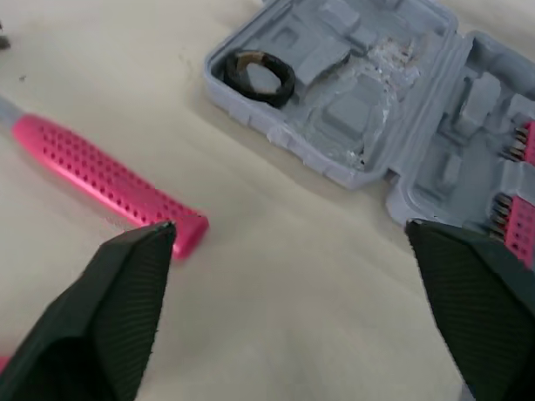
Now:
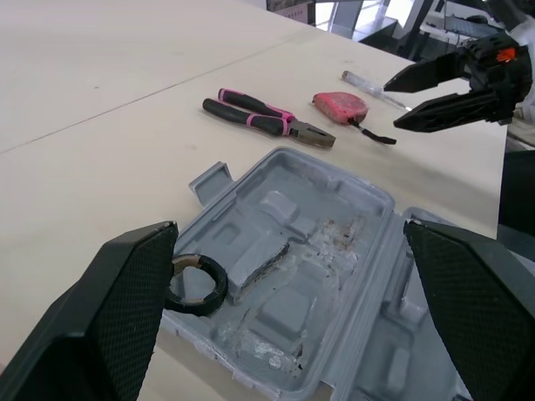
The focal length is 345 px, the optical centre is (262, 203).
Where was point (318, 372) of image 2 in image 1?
[384, 163]
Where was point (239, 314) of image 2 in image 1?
[304, 113]
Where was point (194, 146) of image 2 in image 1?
out of view
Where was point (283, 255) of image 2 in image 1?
[345, 64]
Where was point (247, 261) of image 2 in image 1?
[310, 64]
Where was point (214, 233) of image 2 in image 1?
[274, 34]
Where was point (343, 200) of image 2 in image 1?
[401, 20]
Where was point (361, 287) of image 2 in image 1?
[421, 99]
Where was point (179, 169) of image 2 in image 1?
out of view
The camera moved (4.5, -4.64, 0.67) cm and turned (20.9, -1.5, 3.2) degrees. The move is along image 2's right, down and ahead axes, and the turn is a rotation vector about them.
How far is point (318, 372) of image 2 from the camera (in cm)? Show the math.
Same point in image 1: (384, 163)
Lens distortion: small
Without the rotation = (384, 163) rotated by (-20.9, 1.5, -3.2) degrees = (398, 284)
Disparity in y = 284 - 372 = -88 px
Pixels from centre = 284 - 203 = 81 px
Depth = (focal length * move down - pixels from centre * move ahead) / disparity = (345 * (-4.64) - 81 * 0.67) / (-88) = (-1600.8 - 54.27) / (-88) = -1655.07 / (-88) = 18.8 cm
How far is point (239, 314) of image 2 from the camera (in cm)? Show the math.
Same point in image 1: (304, 113)
Lens distortion: small
Without the rotation = (304, 113) rotated by (-20.9, 1.5, -3.2) degrees = (311, 238)
Disparity in y = 238 - 314 = -76 px
Pixels from centre = 238 - 203 = 35 px
Depth = (focal length * move down - pixels from centre * move ahead) / disparity = (345 * (-4.64) - 35 * 0.67) / (-76) = (-1600.8 - 23.45) / (-76) = -1624.25 / (-76) = 21.4 cm
